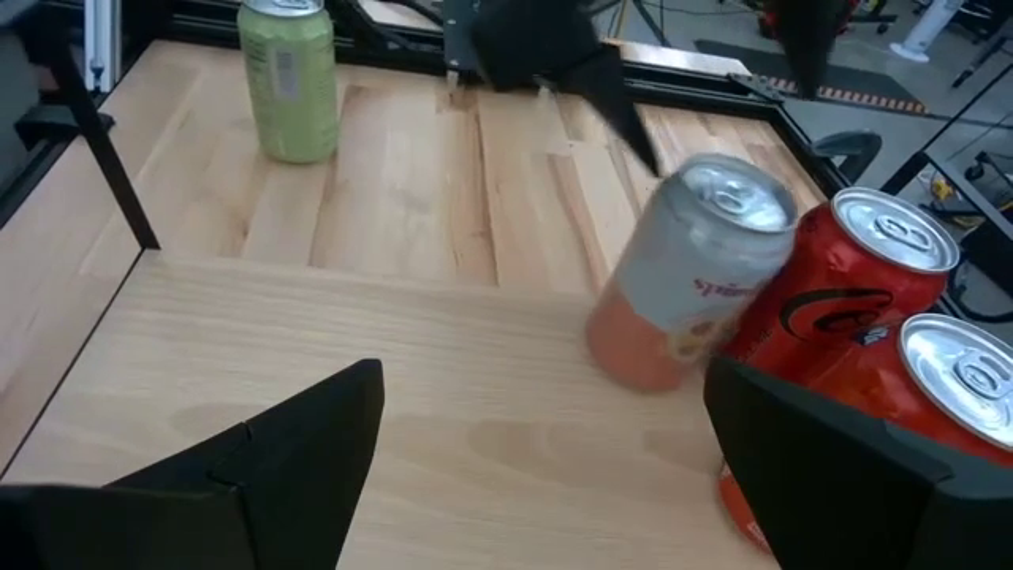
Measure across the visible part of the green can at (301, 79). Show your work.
Physical span ~ 6.6 cm
Opposite edges: (248, 83), (336, 77)
Apparent span = sqrt((336 - 248)**2 + (83 - 77)**2) = 88 px
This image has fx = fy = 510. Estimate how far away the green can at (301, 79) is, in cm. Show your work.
Depth = focal length * physical span / apparent span = 510 * 6.6 / 88 = 38.2 cm
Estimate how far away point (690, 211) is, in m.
0.222
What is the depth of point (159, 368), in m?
0.260
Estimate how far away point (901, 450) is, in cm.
6.4
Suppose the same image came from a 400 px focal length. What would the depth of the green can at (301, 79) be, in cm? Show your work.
Depth = focal length * physical span / apparent span = 400 * 6.6 / 88 = 30.0 cm
